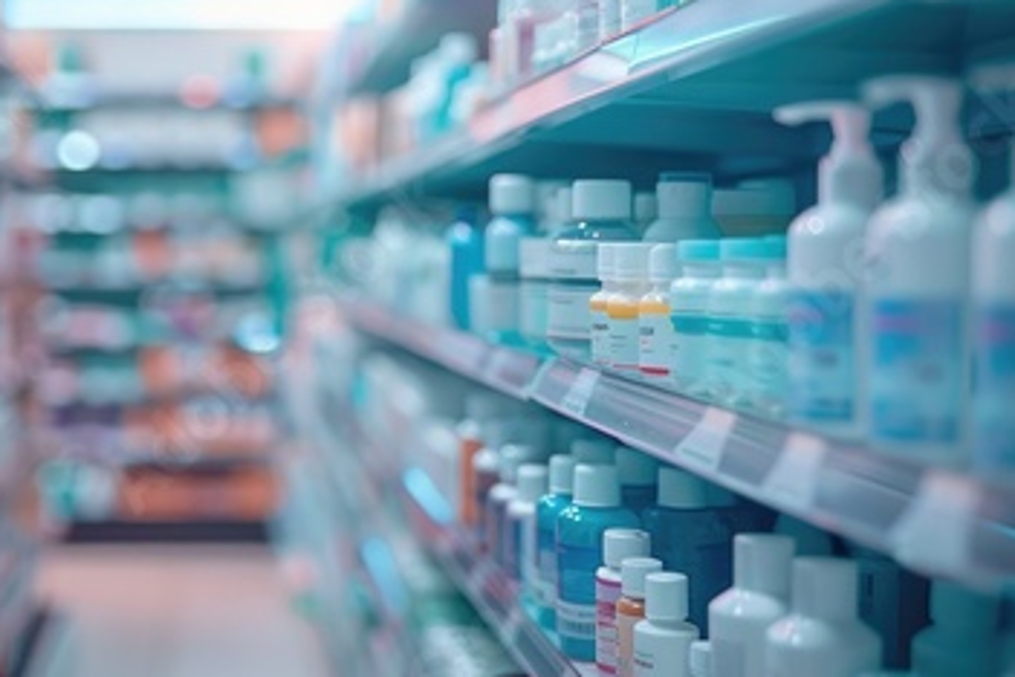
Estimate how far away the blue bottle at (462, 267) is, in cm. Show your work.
Edge pixels: (464, 207), (468, 329)
Real size ≈ 22.1 cm
Size in pixels = sqrt((468 - 464)^2 + (329 - 207)^2) = 122 px
Focal length ≈ 1370 px
Depth = focal length * real size / size in pixels = 1370 * 22.1 / 122 = 248.2 cm
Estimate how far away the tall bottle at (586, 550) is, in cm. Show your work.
Edge pixels: (615, 470), (558, 645)
Real size ≈ 23.1 cm
Size in pixels = sqrt((615 - 558)^2 + (645 - 470)^2) = 184 px
Depth = focal length * real size / size in pixels = 1370 * 23.1 / 184 = 172.0 cm
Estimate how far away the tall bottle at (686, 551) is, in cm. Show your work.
Edge pixels: (663, 466), (705, 637)
Real size ≈ 19.7 cm
Size in pixels = sqrt((705 - 663)^2 + (637 - 466)^2) = 176 px
Depth = focal length * real size / size in pixels = 1370 * 19.7 / 176 = 153.3 cm
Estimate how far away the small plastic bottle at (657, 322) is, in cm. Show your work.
Edge pixels: (661, 242), (652, 379)
Real size ≈ 14.3 cm
Size in pixels = sqrt((661 - 652)^2 + (379 - 242)^2) = 137 px
Depth = focal length * real size / size in pixels = 1370 * 14.3 / 137 = 143.0 cm
